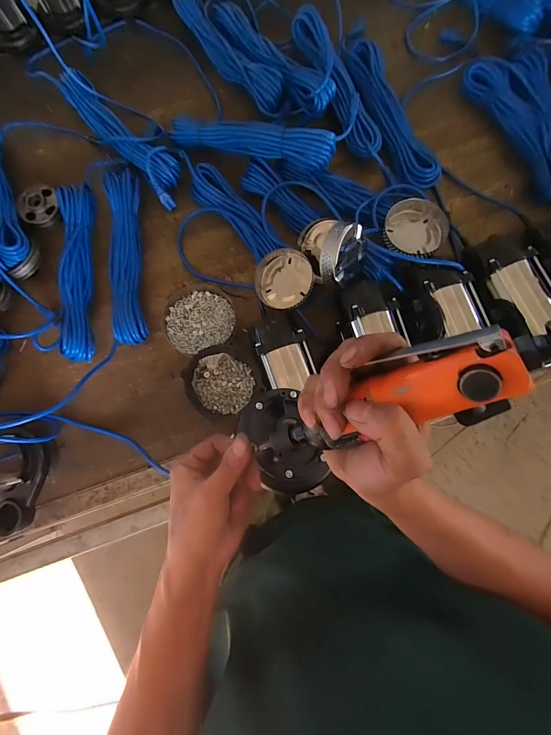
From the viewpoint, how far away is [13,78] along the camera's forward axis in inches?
30.25

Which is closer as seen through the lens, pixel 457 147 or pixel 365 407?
pixel 365 407

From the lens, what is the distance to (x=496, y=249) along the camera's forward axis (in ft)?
1.857

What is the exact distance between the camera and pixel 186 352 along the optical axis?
0.617 metres

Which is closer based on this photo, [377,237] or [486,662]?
[486,662]

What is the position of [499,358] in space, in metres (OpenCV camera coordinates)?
(0.114, -0.004, 0.169)

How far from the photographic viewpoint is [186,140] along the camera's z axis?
26.30 inches

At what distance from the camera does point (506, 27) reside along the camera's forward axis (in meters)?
0.711

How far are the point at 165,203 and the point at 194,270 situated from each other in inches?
6.08

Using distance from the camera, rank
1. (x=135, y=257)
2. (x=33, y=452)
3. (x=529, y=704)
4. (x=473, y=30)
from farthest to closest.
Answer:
1. (x=473, y=30)
2. (x=135, y=257)
3. (x=33, y=452)
4. (x=529, y=704)

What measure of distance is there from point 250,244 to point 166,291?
19.3 cm

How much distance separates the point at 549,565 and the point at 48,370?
805 mm

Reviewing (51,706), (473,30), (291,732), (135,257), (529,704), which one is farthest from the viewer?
(51,706)

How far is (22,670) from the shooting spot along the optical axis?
134.3 cm

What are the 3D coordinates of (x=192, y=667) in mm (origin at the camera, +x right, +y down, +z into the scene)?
(-72, 260, 287)

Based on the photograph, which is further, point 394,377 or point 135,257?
point 135,257

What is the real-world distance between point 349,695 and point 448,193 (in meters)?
0.807

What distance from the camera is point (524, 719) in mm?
191

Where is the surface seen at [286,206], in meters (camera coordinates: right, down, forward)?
(0.022, -0.318, 0.651)

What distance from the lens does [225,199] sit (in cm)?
65.9

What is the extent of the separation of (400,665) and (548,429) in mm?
1684

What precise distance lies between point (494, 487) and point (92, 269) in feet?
5.438

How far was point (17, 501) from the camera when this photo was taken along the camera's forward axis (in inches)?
21.68
